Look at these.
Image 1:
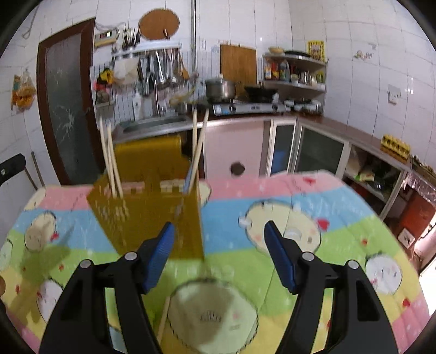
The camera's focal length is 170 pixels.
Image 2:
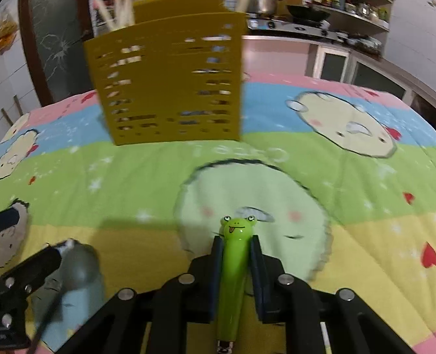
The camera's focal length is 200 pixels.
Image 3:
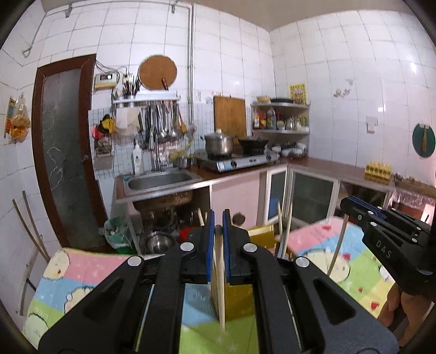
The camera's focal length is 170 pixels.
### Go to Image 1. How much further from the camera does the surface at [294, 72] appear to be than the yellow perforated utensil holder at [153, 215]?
About 50.4 inches further away.

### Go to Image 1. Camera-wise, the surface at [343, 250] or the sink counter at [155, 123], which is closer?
The surface at [343, 250] is closest.

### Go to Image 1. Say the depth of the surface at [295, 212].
It's 12.1 inches away.

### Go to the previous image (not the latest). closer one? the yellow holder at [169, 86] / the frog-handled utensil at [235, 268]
The frog-handled utensil is nearer the lens.

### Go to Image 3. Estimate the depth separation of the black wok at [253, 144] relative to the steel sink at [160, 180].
It's 14.7 inches farther away.

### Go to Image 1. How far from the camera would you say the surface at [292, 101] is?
68.8 inches from the camera.

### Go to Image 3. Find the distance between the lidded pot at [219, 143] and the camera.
About 52.4 inches.

